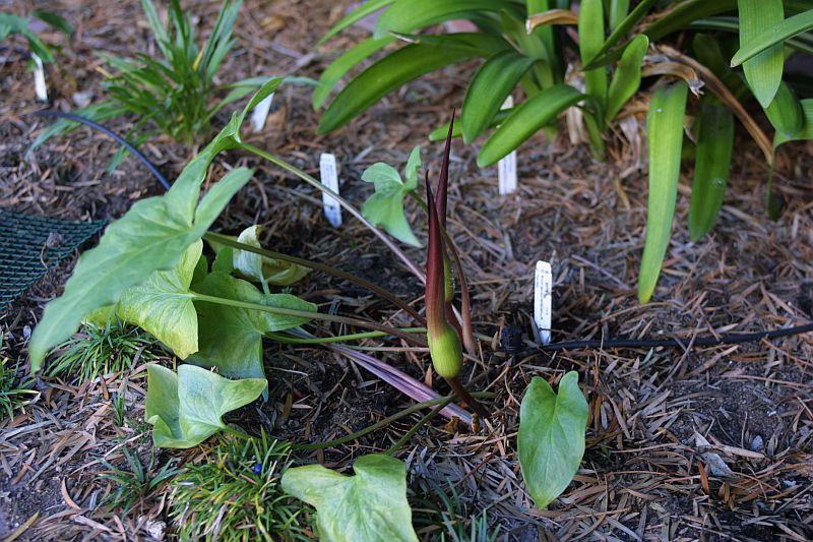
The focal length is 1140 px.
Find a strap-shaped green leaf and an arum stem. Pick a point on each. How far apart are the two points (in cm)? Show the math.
Strap-shaped green leaf: at (661, 179), depth ≈ 115.7 cm
Arum stem: at (304, 314), depth ≈ 105.6 cm
Difference in the image plane ≈ 37.6 cm
Depth difference = 115.7 - 105.6 = 10.1 cm
Total distance = √(difference in the image plane² + depth difference²) = √(37.6² + 10.1²) = 38.9 cm
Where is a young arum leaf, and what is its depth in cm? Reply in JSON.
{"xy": [144, 239], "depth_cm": 88.7}
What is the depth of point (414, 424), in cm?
107.8
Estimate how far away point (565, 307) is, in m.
1.193
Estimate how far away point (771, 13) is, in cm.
107.4
